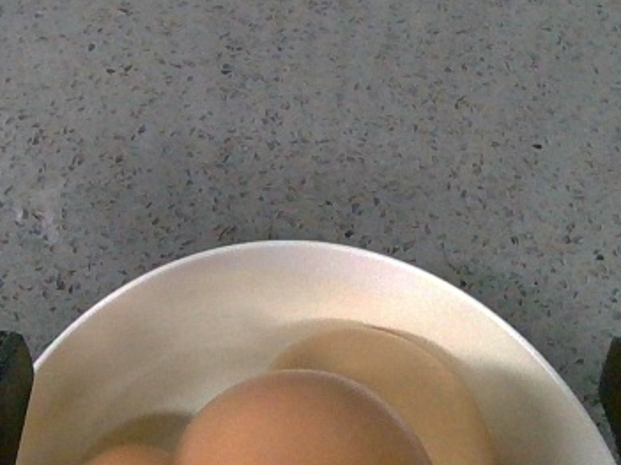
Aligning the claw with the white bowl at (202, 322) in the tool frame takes 1.8 cm to the left and 3.2 cm down.
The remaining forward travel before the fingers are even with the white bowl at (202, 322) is 4.5 cm.
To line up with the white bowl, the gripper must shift left.
